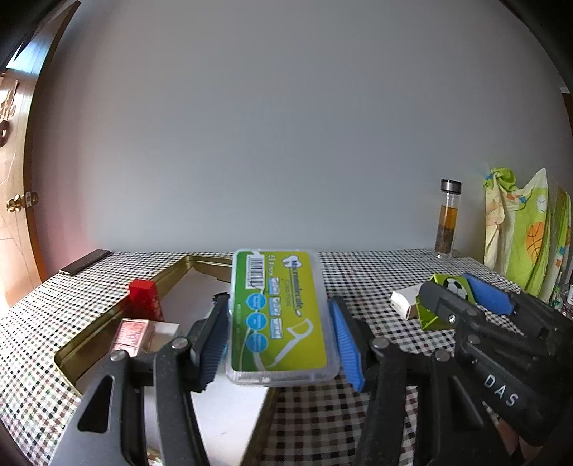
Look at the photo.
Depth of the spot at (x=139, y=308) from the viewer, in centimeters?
It's 20.9 centimeters away.
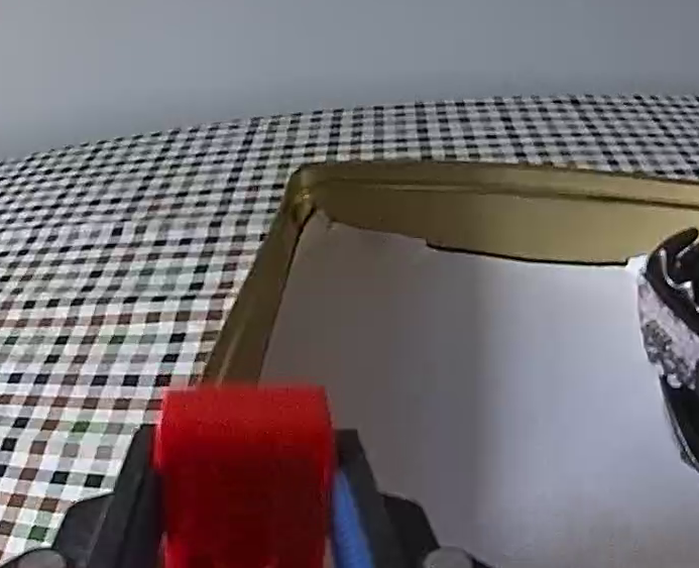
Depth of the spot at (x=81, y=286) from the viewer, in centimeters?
It's 27.6 centimeters away.
